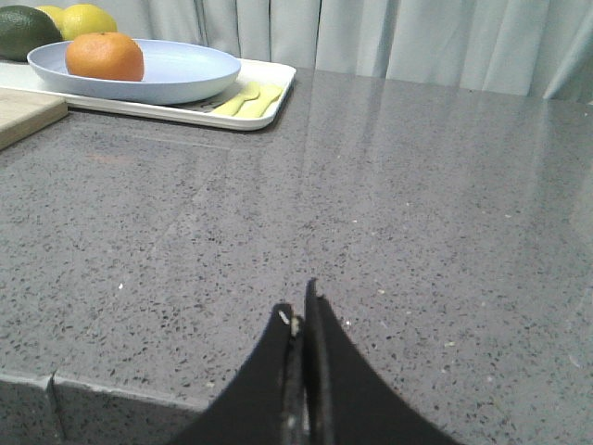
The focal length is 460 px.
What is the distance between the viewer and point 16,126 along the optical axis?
1.216ft

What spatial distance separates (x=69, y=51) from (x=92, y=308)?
0.331m

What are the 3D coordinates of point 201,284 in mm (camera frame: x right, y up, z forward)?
(-48, -38, 240)

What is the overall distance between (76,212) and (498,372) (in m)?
0.253

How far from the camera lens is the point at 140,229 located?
0.915 ft

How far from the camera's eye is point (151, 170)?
350 millimetres

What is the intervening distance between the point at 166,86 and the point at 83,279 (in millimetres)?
255

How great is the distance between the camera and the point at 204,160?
375mm

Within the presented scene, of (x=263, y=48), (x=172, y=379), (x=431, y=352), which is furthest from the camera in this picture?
(x=263, y=48)

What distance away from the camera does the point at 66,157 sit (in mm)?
356

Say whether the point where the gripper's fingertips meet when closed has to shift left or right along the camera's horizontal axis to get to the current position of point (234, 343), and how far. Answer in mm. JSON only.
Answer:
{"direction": "left", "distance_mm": 29}

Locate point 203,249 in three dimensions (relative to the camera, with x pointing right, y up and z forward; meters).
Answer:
(-0.053, -0.022, 0.267)

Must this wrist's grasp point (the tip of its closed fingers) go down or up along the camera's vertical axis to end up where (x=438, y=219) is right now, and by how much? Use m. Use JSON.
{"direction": "up", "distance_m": 0.027}

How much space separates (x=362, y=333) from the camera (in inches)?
8.63

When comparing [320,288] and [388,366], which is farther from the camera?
[320,288]

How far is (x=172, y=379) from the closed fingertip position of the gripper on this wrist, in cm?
9.5

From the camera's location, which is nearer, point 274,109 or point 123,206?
point 123,206

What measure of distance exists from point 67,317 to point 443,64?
64.9cm

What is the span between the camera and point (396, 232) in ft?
0.999

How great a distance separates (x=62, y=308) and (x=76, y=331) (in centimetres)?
1.9

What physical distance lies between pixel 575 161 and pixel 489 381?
342 mm

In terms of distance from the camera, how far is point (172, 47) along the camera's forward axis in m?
0.614

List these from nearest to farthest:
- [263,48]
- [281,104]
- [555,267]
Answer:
[555,267] < [281,104] < [263,48]

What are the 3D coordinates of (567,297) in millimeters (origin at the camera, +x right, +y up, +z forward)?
(155, -48, 260)

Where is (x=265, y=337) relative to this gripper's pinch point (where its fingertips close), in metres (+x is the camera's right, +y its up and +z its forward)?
(-0.009, 0.006, -0.023)

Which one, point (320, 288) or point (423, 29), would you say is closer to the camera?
point (320, 288)

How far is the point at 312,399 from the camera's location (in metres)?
0.086
